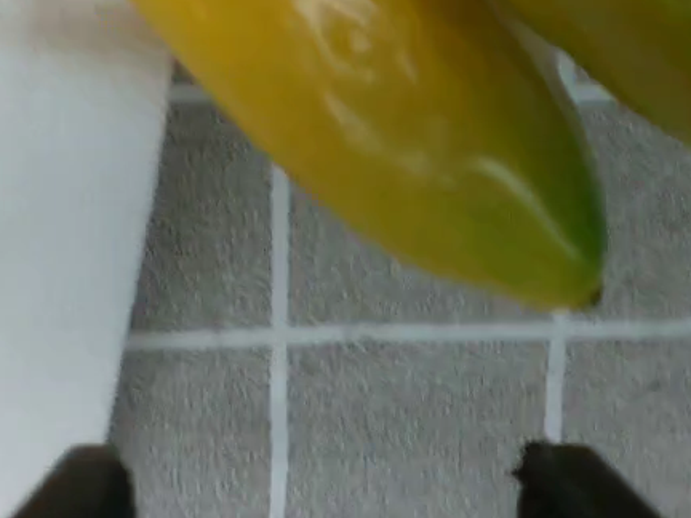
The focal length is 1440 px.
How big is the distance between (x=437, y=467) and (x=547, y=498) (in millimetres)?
141

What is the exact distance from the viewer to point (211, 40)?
6.50 inches

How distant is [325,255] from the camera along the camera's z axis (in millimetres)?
234

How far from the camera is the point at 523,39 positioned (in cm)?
16.4

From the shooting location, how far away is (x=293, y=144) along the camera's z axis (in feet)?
0.547

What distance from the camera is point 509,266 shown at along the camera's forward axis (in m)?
0.166

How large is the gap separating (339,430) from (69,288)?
68mm

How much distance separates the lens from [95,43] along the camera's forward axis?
0.180 meters

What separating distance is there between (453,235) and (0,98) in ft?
0.196

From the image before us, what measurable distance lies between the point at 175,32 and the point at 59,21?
2.0 cm

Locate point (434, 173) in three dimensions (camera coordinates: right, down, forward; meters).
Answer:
(0.010, -0.009, 0.159)

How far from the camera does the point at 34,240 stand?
0.185m

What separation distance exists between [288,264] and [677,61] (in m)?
0.101

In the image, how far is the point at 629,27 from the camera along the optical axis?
14.5cm

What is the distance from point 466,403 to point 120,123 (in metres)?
0.090

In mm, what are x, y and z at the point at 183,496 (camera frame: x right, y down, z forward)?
(-27, 39, 237)

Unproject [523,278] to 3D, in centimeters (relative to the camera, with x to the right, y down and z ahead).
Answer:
(2.0, 0.2, 16.7)

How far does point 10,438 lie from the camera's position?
200 mm
